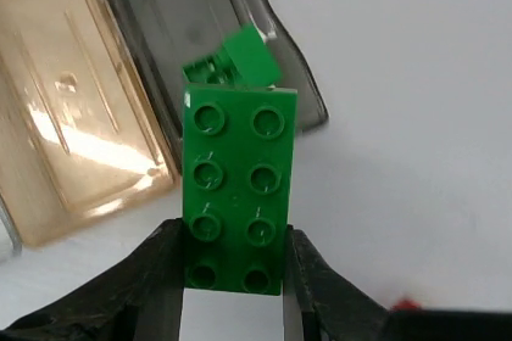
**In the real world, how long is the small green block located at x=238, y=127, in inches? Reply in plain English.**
End to end, the small green block located at x=238, y=127 spans about 2.4 inches.

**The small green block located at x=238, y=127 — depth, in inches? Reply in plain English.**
The distance between the lens and the small green block located at x=238, y=127 is 5.3 inches.

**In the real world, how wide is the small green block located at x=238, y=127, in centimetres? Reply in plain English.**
Edge to edge, the small green block located at x=238, y=127 spans 3.1 centimetres.

